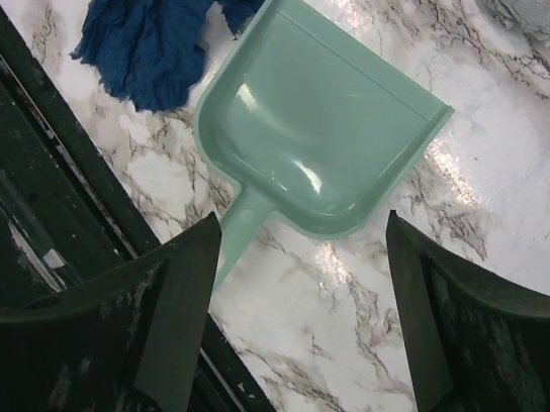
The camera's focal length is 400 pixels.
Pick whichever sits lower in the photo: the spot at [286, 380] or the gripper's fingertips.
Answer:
the spot at [286, 380]
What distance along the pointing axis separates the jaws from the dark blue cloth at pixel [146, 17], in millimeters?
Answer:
177
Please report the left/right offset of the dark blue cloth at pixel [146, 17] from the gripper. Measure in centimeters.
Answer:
left 11.2
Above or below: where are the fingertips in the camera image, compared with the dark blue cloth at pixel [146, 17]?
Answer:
below
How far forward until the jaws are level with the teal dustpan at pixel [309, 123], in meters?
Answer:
0.126
